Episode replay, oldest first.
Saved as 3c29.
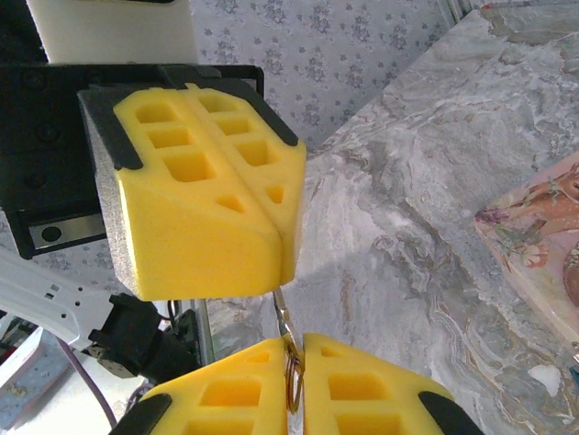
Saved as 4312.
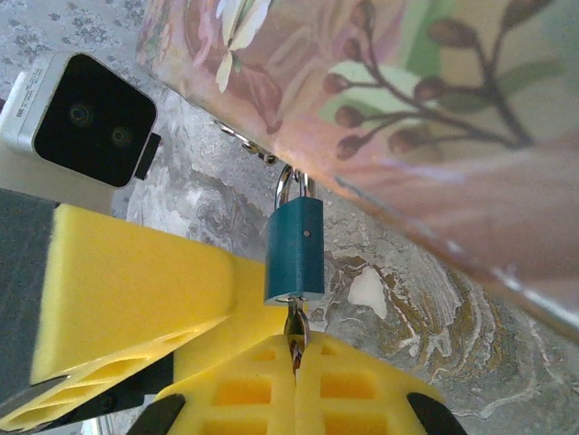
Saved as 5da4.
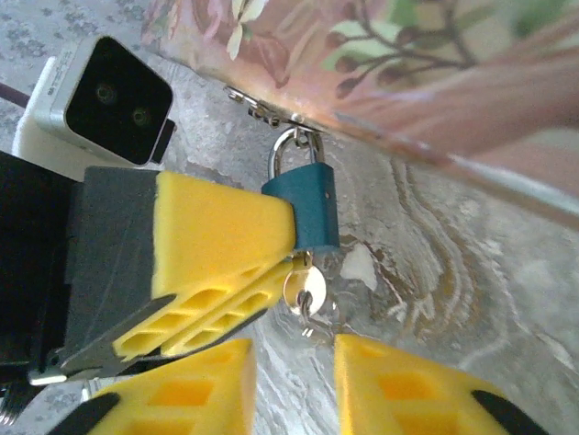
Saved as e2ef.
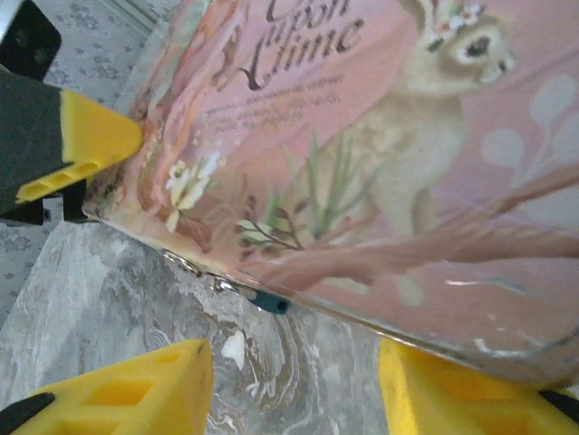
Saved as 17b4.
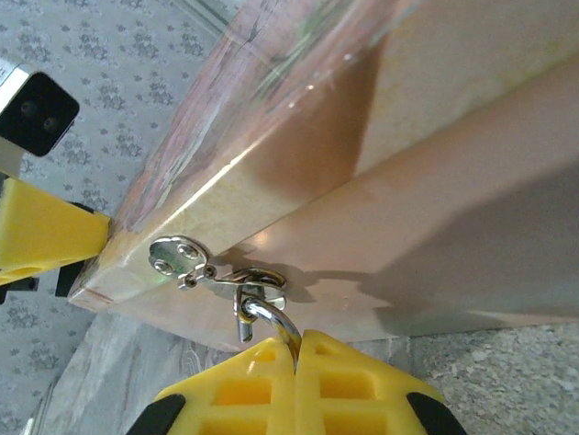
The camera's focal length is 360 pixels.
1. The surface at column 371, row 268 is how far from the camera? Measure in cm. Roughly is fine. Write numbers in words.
eight centimetres
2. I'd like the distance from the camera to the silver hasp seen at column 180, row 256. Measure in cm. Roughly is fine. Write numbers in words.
eight centimetres
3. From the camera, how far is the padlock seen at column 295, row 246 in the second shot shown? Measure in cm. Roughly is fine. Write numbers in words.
nine centimetres
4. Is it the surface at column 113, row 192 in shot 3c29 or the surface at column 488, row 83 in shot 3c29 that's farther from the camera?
the surface at column 488, row 83 in shot 3c29
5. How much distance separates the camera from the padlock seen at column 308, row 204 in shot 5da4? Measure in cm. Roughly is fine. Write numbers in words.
ten centimetres
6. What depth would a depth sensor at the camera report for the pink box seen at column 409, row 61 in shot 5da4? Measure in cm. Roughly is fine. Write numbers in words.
four centimetres
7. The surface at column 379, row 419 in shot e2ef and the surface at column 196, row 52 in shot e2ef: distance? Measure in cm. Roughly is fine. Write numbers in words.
nineteen centimetres
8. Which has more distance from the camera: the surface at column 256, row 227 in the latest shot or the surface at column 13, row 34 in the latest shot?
the surface at column 13, row 34 in the latest shot
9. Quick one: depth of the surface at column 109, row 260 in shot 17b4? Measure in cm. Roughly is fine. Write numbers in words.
eleven centimetres
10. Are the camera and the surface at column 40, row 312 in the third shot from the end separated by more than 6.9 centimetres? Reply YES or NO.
YES
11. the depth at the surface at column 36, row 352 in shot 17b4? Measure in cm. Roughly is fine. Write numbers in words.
sixty-two centimetres
